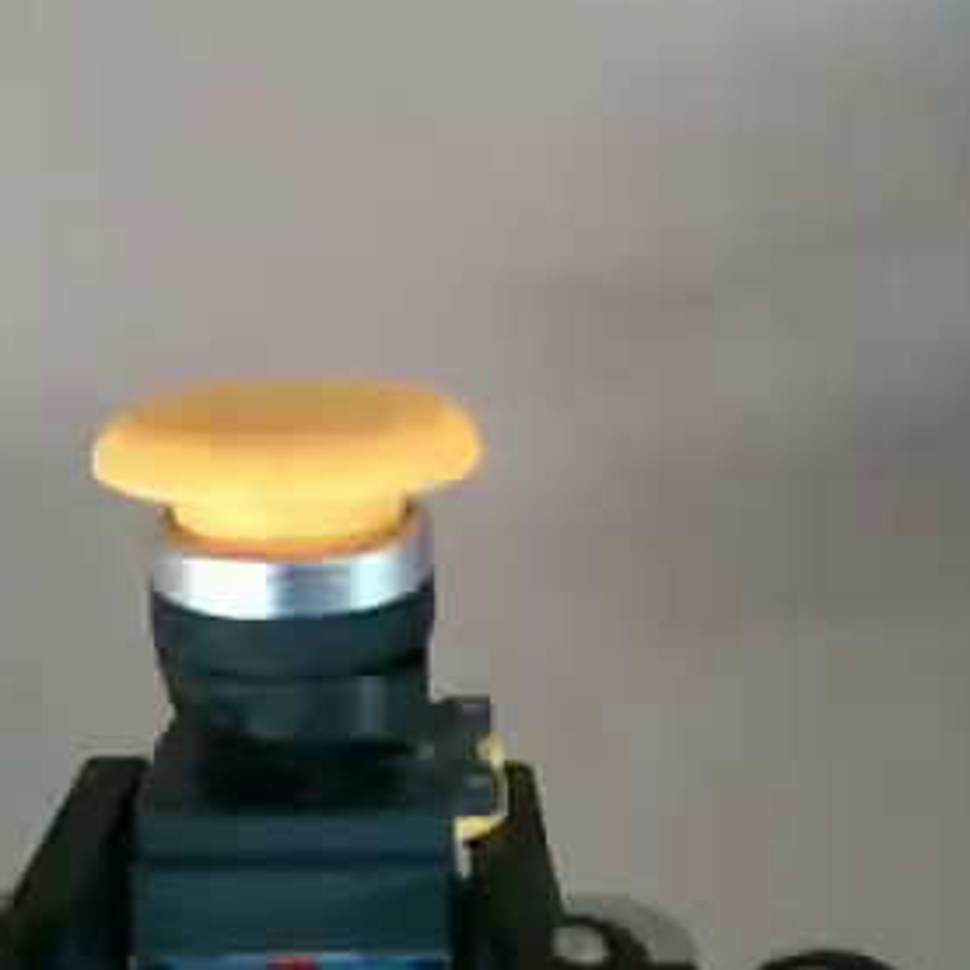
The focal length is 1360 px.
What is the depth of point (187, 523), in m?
0.129
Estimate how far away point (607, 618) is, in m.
0.274
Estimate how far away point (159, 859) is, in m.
0.126
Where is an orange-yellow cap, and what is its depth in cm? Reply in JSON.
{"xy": [274, 470], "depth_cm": 12.4}
